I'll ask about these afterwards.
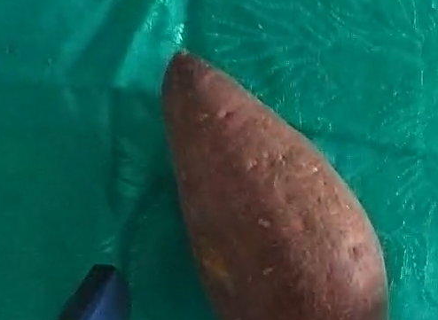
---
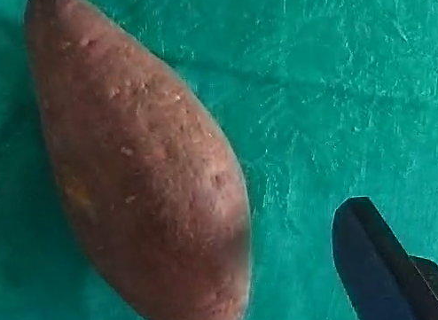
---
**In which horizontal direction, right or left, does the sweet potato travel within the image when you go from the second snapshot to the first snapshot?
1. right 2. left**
1

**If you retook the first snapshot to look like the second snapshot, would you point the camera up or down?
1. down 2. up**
1

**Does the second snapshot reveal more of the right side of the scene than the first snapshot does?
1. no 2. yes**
2

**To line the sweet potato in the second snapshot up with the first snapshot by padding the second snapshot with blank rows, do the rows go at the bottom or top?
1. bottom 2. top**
2

